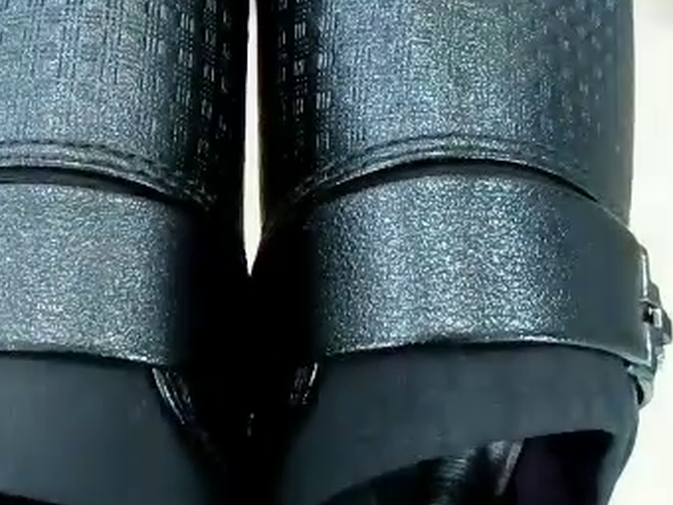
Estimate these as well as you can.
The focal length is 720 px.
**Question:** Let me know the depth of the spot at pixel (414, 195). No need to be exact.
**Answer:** 10 cm

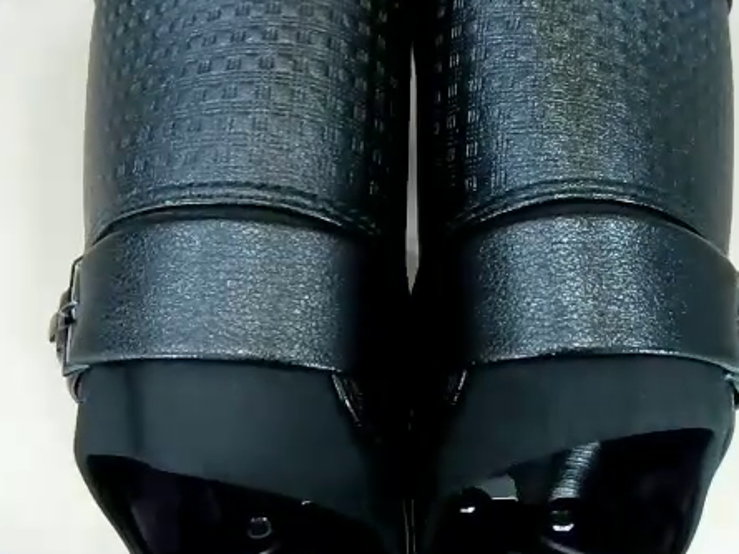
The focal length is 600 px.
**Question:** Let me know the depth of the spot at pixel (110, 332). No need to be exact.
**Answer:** 10 cm

